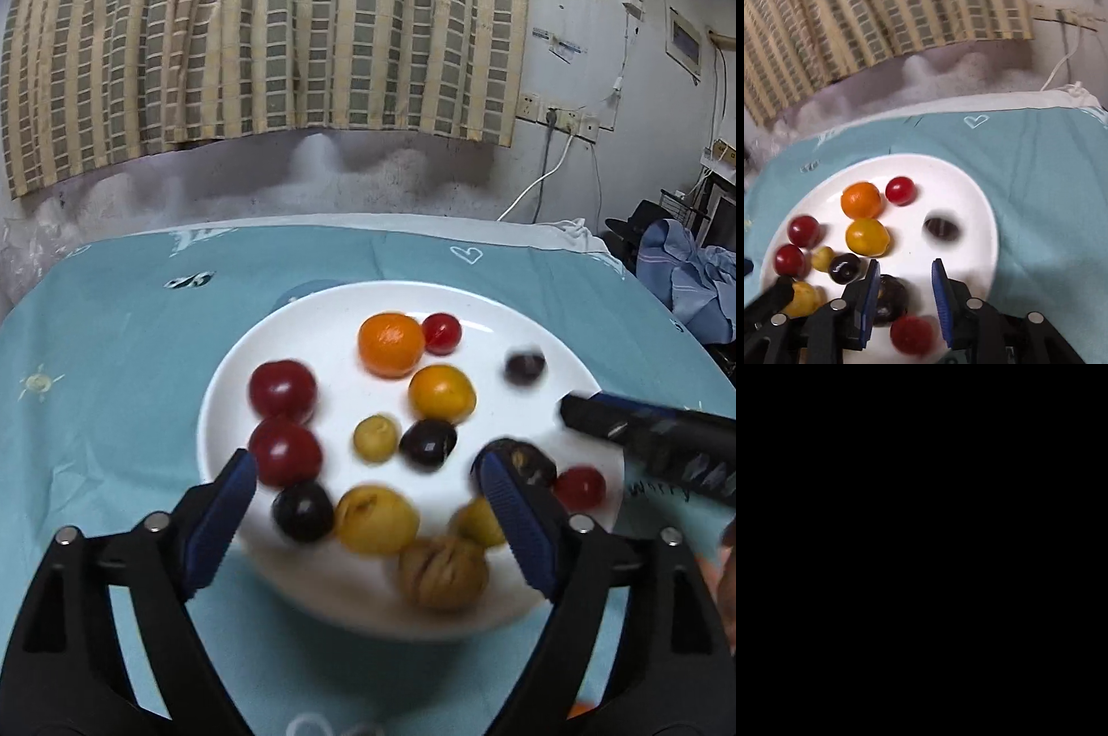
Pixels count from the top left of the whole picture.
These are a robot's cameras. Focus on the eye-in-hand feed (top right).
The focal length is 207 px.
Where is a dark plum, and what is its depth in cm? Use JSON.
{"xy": [941, 228], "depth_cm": 17.9}
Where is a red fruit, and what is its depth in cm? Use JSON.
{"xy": [912, 334], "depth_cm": 11.1}
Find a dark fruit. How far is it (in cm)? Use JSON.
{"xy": [890, 299], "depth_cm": 14.0}
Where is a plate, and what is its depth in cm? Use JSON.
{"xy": [977, 202], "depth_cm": 17.2}
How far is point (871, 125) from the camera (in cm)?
41.9
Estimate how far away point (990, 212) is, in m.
0.155
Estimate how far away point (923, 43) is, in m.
0.559
